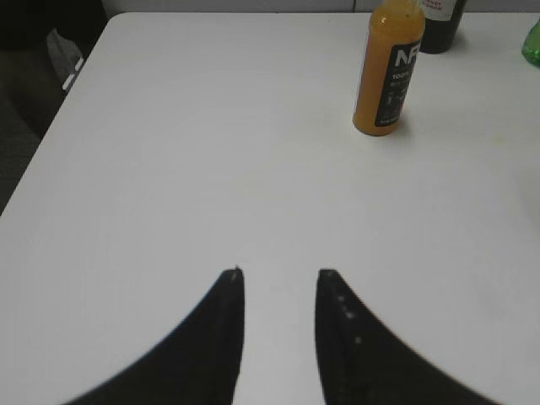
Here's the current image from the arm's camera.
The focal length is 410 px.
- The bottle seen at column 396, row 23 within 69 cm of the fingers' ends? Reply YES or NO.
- YES
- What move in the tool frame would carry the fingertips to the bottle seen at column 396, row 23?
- right: 9.6 cm, up: 8.1 cm and forward: 26.0 cm
